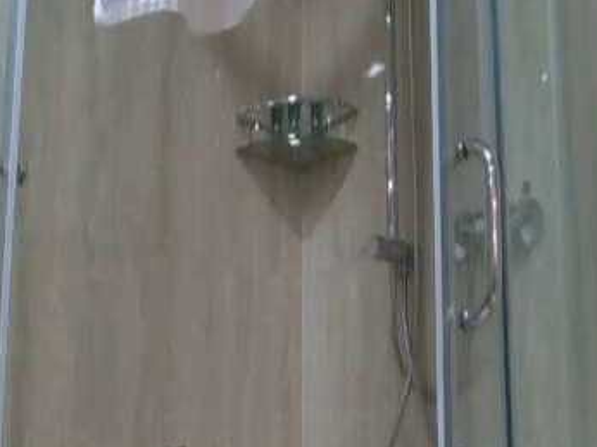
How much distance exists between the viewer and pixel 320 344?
1479 millimetres

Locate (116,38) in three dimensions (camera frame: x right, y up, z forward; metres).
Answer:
(-0.425, 0.323, 1.348)

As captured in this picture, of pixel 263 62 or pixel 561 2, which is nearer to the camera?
pixel 561 2

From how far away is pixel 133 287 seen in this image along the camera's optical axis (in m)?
1.288

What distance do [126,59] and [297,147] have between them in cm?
45.6

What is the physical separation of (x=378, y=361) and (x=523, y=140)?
1.592 feet

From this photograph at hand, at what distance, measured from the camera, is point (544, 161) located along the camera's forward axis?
1.037 meters

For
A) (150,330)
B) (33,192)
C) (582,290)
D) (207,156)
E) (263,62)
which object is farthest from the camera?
(263,62)

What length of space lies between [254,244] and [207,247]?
138 mm

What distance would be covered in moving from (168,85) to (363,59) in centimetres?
49.4

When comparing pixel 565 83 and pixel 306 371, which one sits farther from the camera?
pixel 306 371

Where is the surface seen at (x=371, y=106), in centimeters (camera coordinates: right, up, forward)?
(18.5, 21.8, 143.2)

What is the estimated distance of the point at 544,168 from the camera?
1036 millimetres

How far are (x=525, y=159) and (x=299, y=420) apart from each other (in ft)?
2.548

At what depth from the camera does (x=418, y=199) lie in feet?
4.028

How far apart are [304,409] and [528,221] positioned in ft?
2.349

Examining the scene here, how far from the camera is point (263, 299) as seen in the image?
1492 millimetres

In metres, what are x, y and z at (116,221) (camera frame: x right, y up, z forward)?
(-0.412, 0.003, 1.285)

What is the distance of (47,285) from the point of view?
1173 mm

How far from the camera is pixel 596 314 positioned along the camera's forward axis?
932 mm

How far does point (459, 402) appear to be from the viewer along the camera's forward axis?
610 millimetres

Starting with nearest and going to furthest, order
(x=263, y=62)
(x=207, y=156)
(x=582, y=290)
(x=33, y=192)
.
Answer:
(x=582, y=290) → (x=33, y=192) → (x=207, y=156) → (x=263, y=62)

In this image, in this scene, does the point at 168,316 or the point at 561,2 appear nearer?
the point at 561,2
